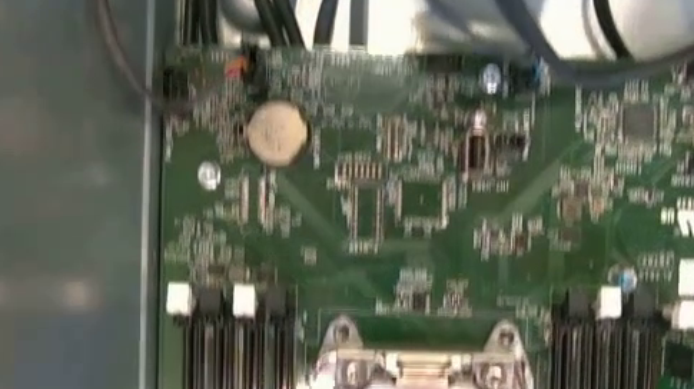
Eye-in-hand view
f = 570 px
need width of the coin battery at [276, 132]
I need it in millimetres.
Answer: 21 millimetres
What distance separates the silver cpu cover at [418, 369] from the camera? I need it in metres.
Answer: 0.188 metres
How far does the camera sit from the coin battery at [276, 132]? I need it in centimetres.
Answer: 18.7 centimetres
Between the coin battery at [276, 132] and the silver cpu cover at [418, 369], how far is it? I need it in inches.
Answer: 3.6 inches
